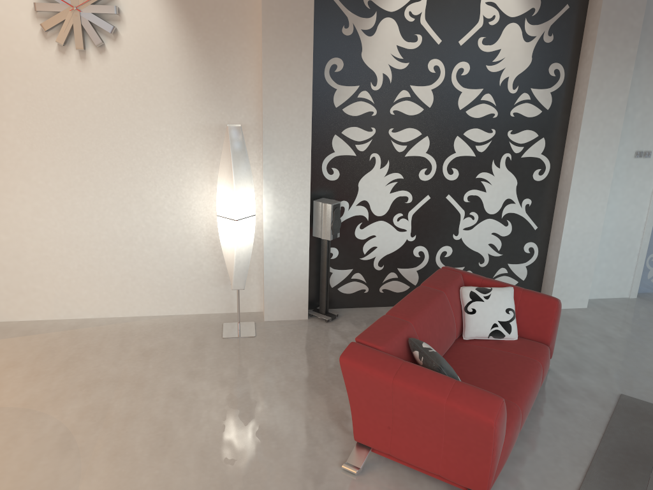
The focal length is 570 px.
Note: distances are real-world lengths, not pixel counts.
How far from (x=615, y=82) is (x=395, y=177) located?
2060 mm

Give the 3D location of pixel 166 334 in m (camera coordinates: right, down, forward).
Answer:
(-1.38, 0.77, 4.88)

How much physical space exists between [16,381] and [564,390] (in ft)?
13.3

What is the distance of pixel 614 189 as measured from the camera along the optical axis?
18.0 ft

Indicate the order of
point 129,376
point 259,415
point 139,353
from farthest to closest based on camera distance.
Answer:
point 139,353
point 129,376
point 259,415

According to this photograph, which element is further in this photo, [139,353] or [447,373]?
[139,353]

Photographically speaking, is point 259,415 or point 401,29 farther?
point 401,29

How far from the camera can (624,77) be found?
491 cm

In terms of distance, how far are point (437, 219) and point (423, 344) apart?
2.15 meters

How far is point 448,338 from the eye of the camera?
13.1 feet

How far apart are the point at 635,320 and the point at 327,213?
315 cm

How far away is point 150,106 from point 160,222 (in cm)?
99

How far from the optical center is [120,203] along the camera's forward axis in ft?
15.8

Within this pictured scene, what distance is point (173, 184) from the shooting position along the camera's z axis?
4.83 m

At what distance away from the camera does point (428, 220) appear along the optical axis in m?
5.30

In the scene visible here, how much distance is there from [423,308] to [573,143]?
246cm

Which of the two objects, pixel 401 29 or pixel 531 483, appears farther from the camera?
pixel 401 29

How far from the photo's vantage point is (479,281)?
14.4 feet

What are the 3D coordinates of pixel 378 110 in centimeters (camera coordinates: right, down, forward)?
(45, -117, 489)

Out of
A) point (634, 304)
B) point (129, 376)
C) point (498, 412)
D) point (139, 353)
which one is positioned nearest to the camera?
point (498, 412)

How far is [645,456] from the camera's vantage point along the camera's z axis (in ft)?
11.6

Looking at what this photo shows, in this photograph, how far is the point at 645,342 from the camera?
498 centimetres

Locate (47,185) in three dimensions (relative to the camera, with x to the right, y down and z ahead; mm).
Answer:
(-2312, -494, 4687)
